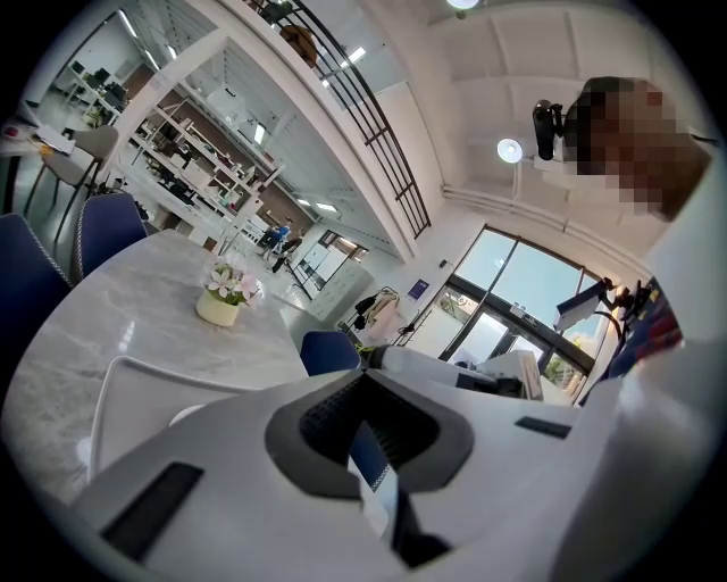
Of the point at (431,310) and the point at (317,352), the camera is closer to the point at (317,352).
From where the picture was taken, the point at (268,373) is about 0.44 metres away.
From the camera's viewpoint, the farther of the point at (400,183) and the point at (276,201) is the point at (276,201).
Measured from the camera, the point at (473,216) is 3.95 metres away.
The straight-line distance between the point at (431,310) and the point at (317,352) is 3.31 metres.
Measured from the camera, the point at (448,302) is 3.59 metres away.
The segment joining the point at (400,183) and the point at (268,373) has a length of 3.97 metres.
